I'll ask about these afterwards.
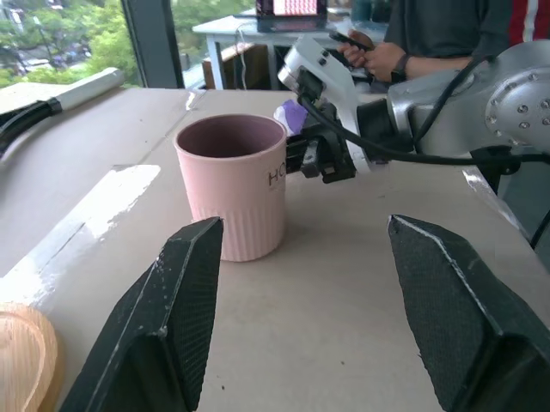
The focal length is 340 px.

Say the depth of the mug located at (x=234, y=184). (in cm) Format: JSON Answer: {"result_cm": 22.3}
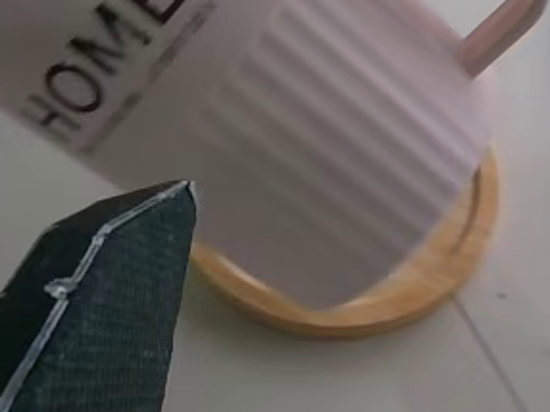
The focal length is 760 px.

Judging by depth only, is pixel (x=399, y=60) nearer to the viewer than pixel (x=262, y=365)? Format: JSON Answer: {"result": true}
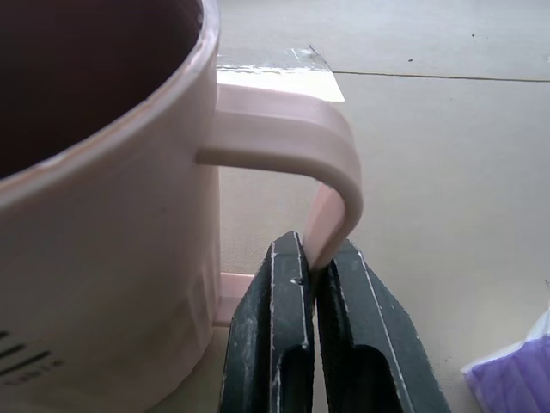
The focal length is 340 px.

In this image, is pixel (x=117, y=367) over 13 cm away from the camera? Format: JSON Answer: {"result": false}
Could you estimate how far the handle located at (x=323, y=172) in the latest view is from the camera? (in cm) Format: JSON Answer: {"result_cm": 5.8}
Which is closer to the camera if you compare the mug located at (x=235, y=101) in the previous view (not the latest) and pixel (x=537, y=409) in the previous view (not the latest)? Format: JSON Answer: {"result": "mug located at (x=235, y=101) in the previous view (not the latest)"}
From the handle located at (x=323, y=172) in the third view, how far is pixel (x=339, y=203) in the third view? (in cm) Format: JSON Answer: {"result_cm": 0.9}
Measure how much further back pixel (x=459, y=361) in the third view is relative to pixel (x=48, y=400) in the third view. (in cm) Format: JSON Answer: {"result_cm": 3.9}
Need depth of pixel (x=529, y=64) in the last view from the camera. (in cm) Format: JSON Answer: {"result_cm": 24.4}
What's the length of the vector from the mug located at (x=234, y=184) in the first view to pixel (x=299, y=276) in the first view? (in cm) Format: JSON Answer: {"result_cm": 8.5}
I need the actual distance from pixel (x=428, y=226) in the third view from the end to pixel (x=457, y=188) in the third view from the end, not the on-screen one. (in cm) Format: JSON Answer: {"result_cm": 30.7}
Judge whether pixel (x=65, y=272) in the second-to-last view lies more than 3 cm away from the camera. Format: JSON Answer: {"result": true}
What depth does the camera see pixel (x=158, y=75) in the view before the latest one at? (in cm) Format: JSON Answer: {"result_cm": 14.8}
